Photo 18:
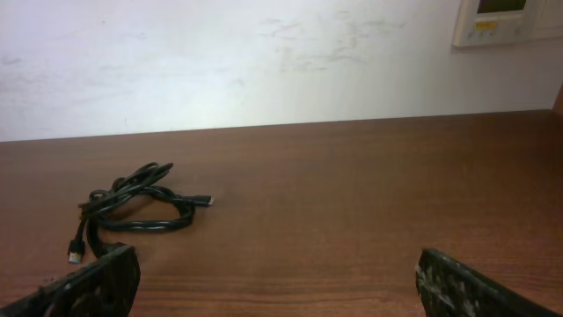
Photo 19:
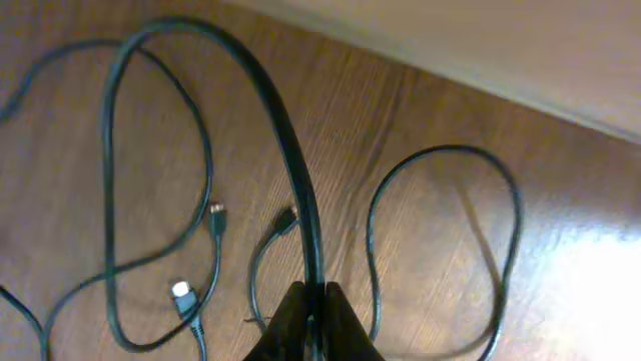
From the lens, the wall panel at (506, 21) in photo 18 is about 0.519 m away.
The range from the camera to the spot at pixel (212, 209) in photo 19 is 0.319 m.
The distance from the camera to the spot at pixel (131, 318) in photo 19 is 0.329 m.
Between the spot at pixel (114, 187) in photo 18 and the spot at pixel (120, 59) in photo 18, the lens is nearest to the spot at pixel (114, 187) in photo 18.
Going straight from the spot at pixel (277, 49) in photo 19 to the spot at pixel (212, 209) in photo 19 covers 0.168 m.
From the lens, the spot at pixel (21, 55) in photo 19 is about 0.354 m away.
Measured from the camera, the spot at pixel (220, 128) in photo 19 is 0.321 m away.
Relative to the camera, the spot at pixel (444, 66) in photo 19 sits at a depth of 0.290 m.
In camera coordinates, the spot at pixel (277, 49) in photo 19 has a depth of 0.316 m.
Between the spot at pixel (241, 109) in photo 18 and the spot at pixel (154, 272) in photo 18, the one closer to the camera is the spot at pixel (154, 272) in photo 18.
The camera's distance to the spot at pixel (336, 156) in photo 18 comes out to 0.495 m.
